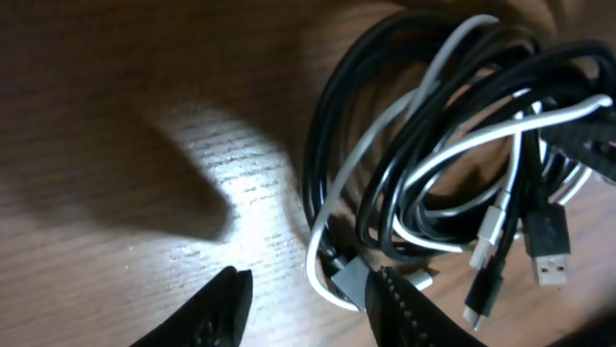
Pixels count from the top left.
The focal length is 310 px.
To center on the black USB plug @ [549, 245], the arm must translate right.
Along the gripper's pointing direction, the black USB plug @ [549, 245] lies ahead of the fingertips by 33 millimeters.
